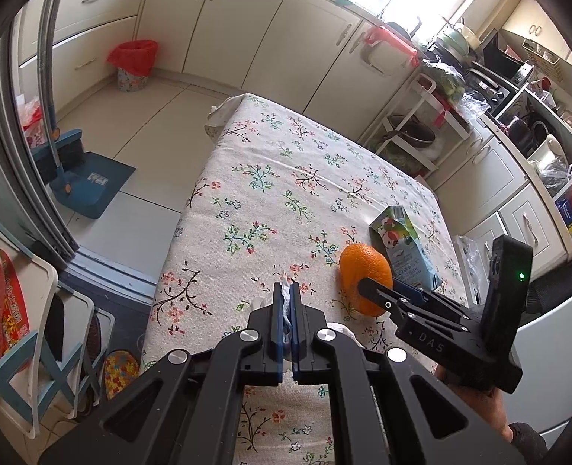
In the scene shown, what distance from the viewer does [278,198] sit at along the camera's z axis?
0.251 metres

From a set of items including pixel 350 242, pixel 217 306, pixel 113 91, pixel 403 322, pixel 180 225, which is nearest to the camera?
pixel 403 322

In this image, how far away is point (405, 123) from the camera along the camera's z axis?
0.880 meters

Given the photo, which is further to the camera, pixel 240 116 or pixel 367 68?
pixel 367 68

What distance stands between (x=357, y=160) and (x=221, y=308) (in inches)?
13.54

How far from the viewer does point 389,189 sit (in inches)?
15.32

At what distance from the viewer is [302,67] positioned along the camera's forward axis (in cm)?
92.6

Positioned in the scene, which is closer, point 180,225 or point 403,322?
point 403,322

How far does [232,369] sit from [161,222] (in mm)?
653

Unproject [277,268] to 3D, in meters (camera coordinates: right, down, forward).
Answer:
(-0.008, 0.032, 0.206)

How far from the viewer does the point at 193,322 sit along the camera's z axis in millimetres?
147

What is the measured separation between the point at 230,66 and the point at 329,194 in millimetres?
1094

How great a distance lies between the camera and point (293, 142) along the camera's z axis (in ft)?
1.055

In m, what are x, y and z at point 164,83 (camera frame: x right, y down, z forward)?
(-0.672, -0.829, 0.946)

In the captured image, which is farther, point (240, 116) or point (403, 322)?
point (240, 116)

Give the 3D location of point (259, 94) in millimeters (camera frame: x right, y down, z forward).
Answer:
(-142, -748, 1081)

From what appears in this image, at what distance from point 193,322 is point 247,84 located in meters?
1.238

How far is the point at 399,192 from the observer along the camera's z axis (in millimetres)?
401

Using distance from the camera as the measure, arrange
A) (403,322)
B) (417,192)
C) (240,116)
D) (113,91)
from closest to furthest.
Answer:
(403,322) → (240,116) → (417,192) → (113,91)

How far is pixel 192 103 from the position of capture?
3.104ft

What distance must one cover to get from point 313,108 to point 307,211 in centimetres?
108.4

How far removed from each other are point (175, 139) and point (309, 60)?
2.420ft

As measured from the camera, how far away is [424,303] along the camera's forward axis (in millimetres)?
195
